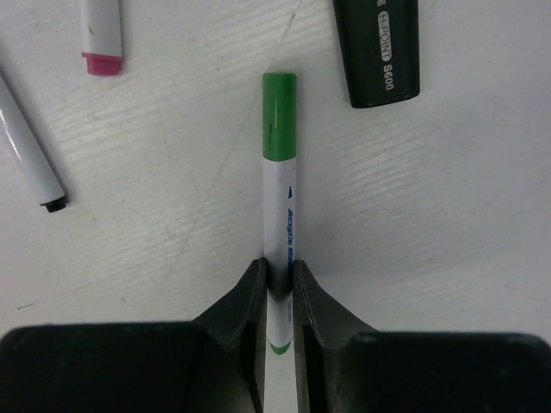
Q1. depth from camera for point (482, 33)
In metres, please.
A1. around 0.116 m

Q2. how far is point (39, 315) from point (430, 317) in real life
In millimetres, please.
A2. around 194 mm

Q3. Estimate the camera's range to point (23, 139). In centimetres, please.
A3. around 13.3 cm

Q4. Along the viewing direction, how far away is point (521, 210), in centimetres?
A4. around 13.9 cm

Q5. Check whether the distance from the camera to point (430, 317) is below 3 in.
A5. no

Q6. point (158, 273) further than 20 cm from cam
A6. no

